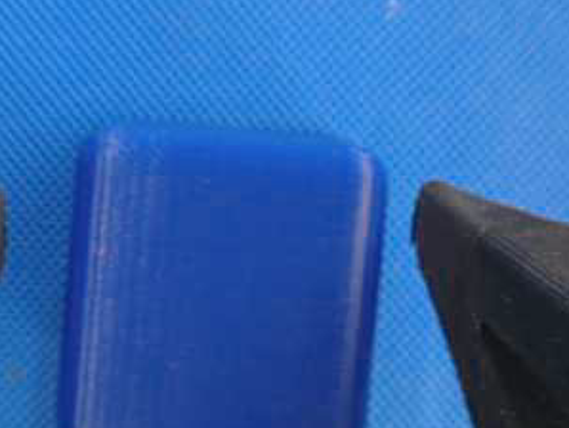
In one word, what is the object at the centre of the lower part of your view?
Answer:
Block
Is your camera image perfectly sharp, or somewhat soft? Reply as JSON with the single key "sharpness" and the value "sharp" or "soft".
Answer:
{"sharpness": "soft"}
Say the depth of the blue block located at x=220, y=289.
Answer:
About 13.6 centimetres from the camera.
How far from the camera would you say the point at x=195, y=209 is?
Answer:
It's about 13.5 centimetres away.
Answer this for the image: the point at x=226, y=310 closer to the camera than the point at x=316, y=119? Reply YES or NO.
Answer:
YES
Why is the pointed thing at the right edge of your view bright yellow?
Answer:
It isn't yellow; the pointed thing at the right edge is black.
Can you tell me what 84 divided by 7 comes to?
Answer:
84 divided by 7 is 12.
